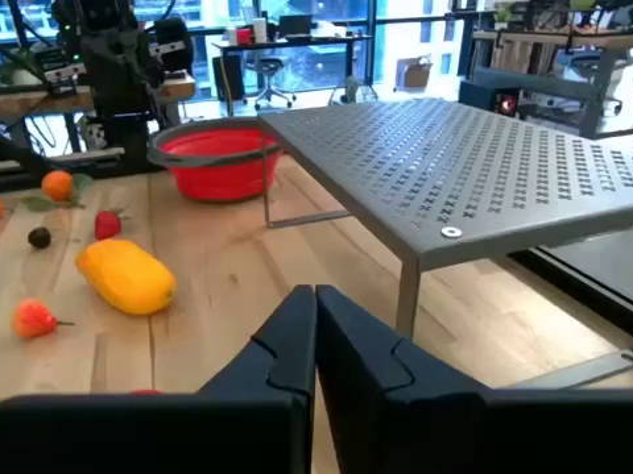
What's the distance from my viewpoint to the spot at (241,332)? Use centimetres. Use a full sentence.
The estimated depth of the spot at (241,332) from the camera is 35.3 cm.

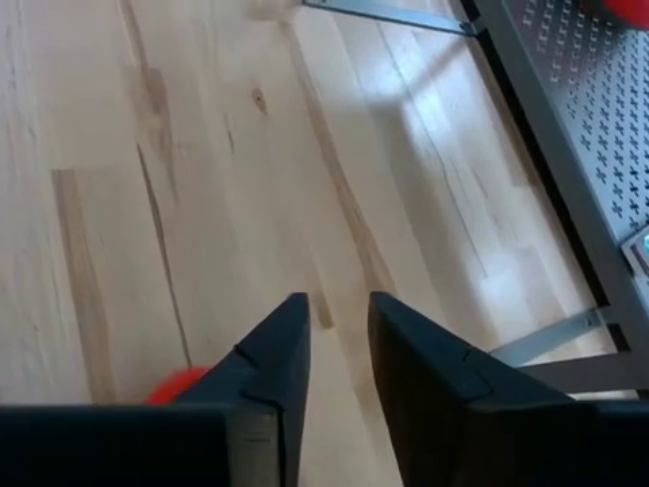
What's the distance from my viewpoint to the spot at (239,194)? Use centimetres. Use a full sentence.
The estimated depth of the spot at (239,194) from the camera is 25.8 cm.

